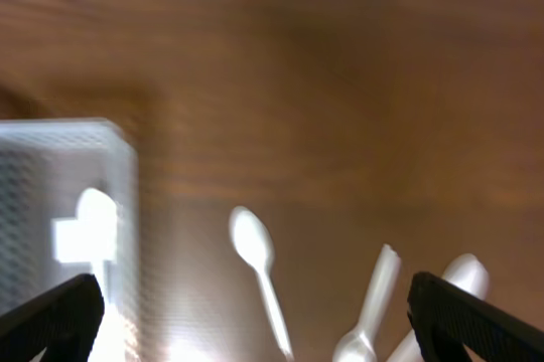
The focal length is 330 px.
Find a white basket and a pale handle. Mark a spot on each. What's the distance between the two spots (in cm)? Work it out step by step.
White basket: at (31, 162), depth ≈ 34.7 cm
Pale handle: at (387, 266), depth ≈ 38.1 cm
Offset in the image plane ≈ 41.3 cm
Depth offset = 38.1 − 34.7 = 3.4 cm
Straight-line distance = √(offset in the image plane² + depth offset²) = √(41.3² + 3.4²) = 41.4 cm
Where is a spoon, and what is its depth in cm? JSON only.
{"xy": [248, 231], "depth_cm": 37.0}
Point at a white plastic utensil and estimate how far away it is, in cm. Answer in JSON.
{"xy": [465, 273], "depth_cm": 38.7}
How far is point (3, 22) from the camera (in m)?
0.355
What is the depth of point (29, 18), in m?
0.357
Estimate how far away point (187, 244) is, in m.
0.366
